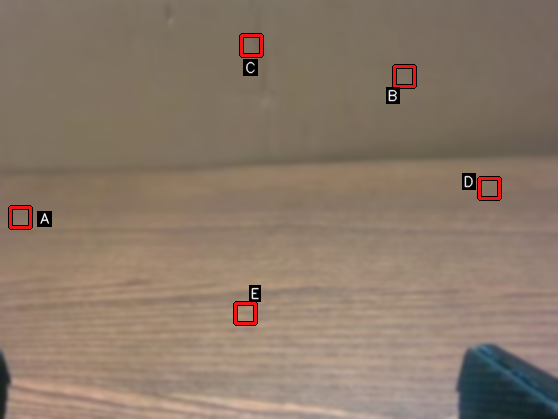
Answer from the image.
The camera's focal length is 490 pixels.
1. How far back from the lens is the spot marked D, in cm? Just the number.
53.4
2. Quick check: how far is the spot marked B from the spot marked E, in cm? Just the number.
33.9
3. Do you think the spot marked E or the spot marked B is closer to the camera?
spot marked E
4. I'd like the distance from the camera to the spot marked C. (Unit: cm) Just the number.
56.1
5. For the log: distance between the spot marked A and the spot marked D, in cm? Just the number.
54.2
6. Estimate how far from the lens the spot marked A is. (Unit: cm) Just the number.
56.9
